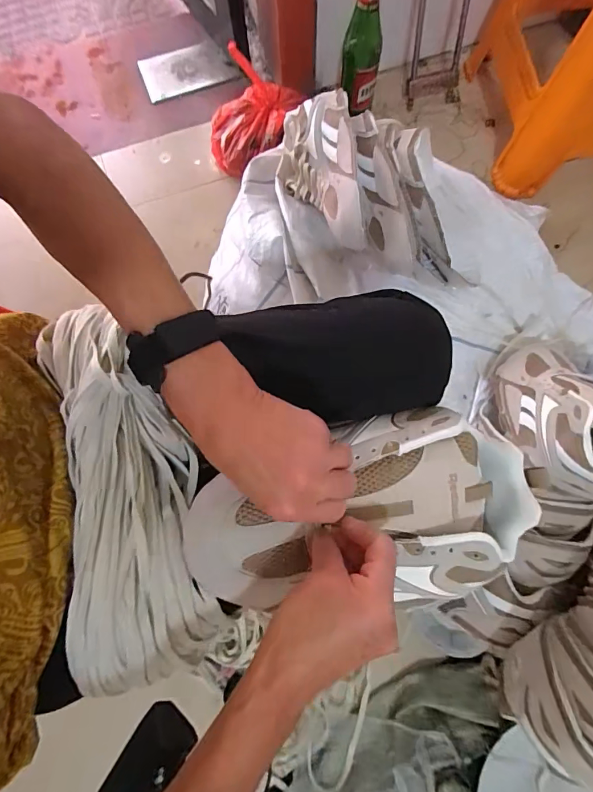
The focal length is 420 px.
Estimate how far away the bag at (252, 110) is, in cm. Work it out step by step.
Edges: (230, 41), (239, 179)
Real span ≈ 25.3 cm
Span in the image = sqrt((239 - 230)^2 + (179 - 41)^2) = 138 px
Distance from the camera = focal length * real span / span in the image = 420 * 25.3 / 138 = 77.0 cm
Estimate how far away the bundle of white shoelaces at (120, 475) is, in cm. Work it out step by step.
Edges: (98, 304), (135, 689)
Real span ≈ 30.4 cm
Span in the image = sqrt((135 - 98)^2 + (689 - 304)^2) = 387 px
Distance from the camera = focal length * real span / span in the image = 420 * 30.4 / 387 = 33.0 cm
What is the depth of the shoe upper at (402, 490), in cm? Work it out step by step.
Edges: (184, 558), (527, 485)
Real span ≈ 26.5 cm
Span in the image = sqrt((527 - 184)^2 + (558 - 485)^2) = 351 px
Distance from the camera = focal length * real span / span in the image = 420 * 26.5 / 351 = 31.7 cm
